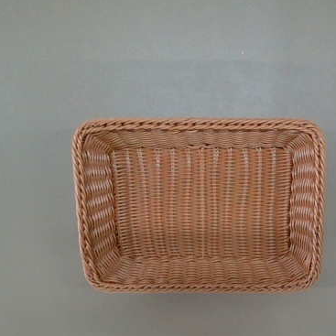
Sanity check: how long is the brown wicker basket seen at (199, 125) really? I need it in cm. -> 34.0 cm.
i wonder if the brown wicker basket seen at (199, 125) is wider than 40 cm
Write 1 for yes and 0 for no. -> 0
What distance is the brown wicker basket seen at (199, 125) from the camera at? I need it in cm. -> 46.9 cm.
